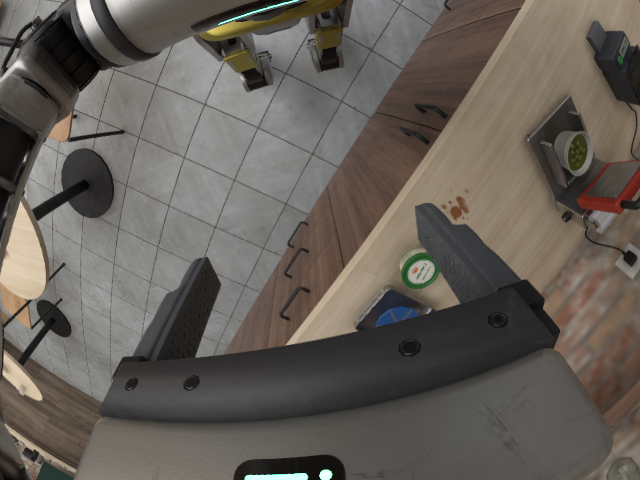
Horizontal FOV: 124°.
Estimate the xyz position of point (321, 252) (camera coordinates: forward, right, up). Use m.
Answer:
(1.016, 0.005, -0.043)

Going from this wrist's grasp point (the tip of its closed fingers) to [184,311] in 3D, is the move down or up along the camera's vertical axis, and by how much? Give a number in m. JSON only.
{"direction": "down", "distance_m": 0.027}

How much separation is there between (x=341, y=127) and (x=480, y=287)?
4.707 feet

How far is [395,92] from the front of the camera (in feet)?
3.623

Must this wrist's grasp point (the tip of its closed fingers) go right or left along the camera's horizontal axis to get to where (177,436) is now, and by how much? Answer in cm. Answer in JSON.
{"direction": "left", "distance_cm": 2.5}

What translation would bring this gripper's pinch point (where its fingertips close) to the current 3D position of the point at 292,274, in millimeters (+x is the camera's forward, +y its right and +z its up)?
(1078, -111, -140)

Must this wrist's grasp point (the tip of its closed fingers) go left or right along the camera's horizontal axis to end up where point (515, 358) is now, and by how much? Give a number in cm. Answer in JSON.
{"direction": "right", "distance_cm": 4.2}

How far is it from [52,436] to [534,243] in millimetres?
4416

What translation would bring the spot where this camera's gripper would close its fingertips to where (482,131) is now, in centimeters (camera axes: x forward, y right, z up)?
(40.6, 36.4, 24.4)

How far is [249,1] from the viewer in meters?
0.186

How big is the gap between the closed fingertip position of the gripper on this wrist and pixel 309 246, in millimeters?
1041

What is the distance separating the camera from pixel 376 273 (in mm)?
717

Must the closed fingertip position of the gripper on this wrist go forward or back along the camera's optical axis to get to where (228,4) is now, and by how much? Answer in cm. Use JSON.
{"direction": "forward", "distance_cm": 2.9}

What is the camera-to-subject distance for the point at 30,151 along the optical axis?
0.168 metres

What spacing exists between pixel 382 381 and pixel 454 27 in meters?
1.201

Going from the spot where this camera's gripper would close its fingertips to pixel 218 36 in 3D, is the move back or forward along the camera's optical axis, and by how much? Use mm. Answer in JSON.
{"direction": "forward", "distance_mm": 284}

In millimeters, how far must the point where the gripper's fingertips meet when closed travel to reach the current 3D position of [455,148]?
557

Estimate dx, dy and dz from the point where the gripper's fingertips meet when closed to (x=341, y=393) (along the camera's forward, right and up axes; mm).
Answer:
(-102, 8, -25)

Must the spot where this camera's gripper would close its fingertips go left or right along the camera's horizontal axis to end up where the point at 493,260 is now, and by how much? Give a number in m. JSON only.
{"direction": "right", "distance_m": 0.064}

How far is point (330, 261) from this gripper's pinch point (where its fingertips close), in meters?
0.746
